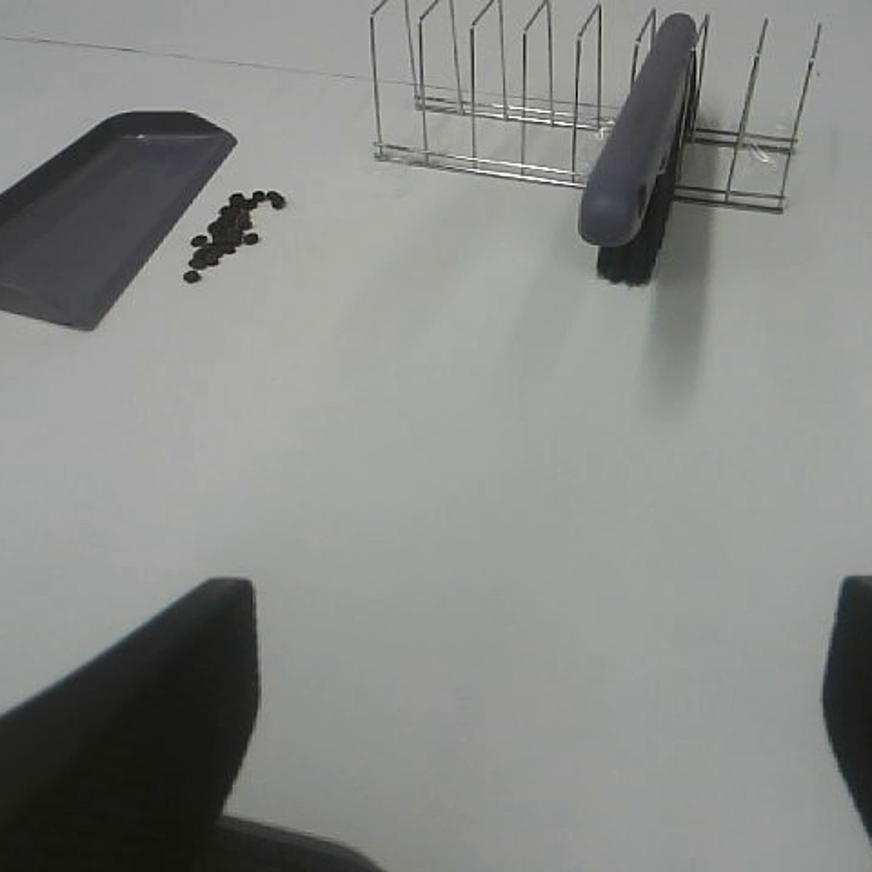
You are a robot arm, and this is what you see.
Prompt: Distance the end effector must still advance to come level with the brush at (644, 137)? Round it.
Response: About 36 centimetres, forward only.

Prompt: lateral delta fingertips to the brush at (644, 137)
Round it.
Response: Estimate: 6 centimetres to the right.

